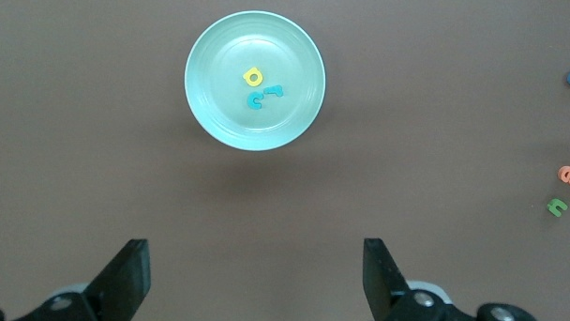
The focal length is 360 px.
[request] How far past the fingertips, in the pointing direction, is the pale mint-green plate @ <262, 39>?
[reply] ~367 mm
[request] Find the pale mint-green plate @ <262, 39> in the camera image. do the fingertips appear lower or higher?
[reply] lower
